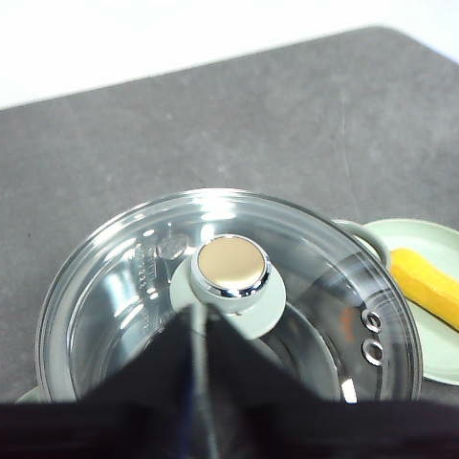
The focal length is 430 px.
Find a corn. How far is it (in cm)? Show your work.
Location: (428, 287)
Opposite edges: (434, 314), (456, 280)
Size in pixels = √((456 − 434)² + (314 − 280)²) = 40 px
Actual size ≈ 4.0 cm
Depth = focal length × actual size / size in pixels = 430 × 4.0 / 40 = 43.0 cm
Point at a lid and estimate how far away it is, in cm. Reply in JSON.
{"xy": [303, 291], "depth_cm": 36.6}
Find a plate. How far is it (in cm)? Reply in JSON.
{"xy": [456, 360], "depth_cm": 41.1}
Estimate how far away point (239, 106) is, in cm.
71.9
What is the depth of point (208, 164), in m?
0.612
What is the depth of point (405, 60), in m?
0.850
